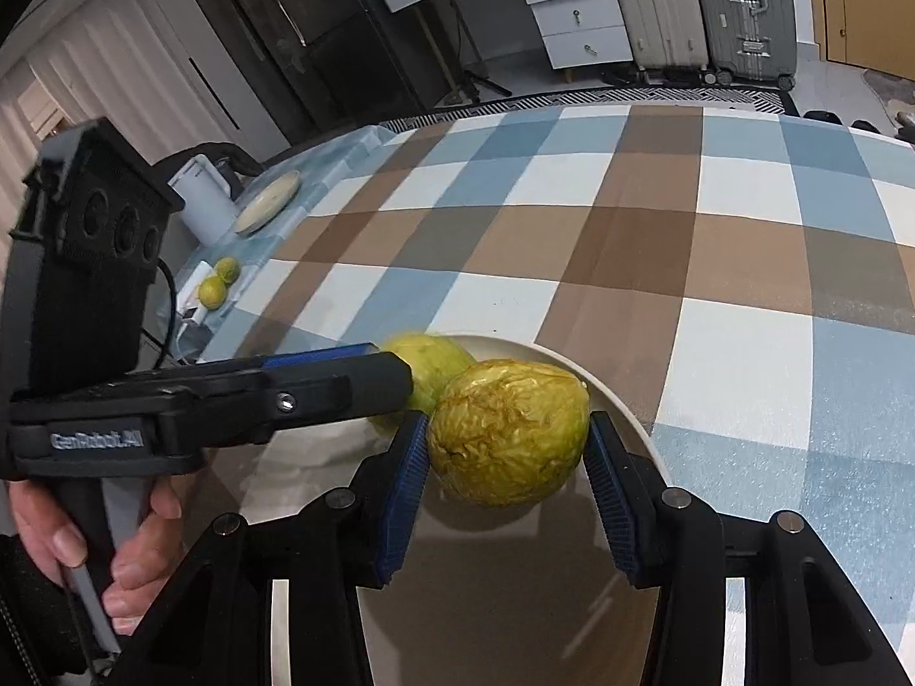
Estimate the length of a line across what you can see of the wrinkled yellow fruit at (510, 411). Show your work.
Real size ≈ 4.3 cm
Edge pixels: (499, 507), (516, 360)
Apparent size = √((516 - 499)² + (507 - 360)²) = 148 px
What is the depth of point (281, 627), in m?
0.127
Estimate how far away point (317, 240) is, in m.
0.351
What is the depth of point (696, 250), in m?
0.190
